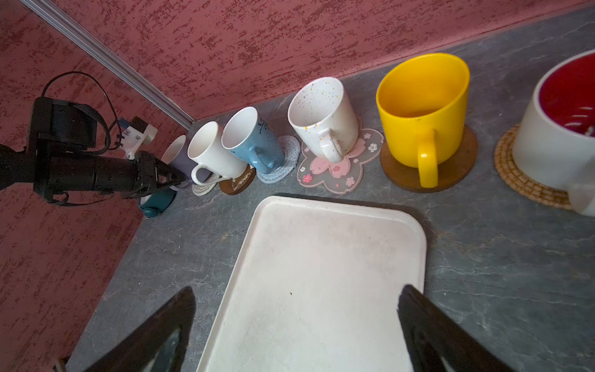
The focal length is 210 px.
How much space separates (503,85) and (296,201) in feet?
1.046

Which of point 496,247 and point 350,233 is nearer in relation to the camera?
point 496,247

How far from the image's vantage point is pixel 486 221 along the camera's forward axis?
22.3cm

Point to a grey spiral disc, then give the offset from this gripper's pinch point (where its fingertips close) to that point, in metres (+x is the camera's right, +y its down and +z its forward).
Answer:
(282, 161), offset (-0.022, -0.088, 0.318)

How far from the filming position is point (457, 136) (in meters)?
0.221

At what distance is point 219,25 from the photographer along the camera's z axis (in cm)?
44.8

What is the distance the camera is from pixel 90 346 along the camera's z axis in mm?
486

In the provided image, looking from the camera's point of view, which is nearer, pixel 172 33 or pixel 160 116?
pixel 172 33

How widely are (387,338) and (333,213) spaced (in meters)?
0.152

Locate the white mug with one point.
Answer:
(213, 154)

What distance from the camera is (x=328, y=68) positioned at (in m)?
0.470

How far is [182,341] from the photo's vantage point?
0.286ft

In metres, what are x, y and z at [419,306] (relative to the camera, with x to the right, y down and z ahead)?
(0.049, 0.045, 0.081)

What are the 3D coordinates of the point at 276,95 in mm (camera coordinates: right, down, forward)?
(-48, -227, 585)

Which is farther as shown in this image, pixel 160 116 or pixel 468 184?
pixel 160 116

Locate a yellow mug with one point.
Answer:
[422,109]

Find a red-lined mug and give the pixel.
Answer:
(560, 129)

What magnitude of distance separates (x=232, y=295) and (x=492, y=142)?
416 mm

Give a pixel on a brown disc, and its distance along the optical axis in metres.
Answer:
(237, 185), 0.452 metres

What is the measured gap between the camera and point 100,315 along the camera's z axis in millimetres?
526

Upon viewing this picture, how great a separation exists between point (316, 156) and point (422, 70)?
0.649 ft

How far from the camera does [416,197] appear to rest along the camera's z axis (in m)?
0.269

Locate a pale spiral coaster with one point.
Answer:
(203, 188)
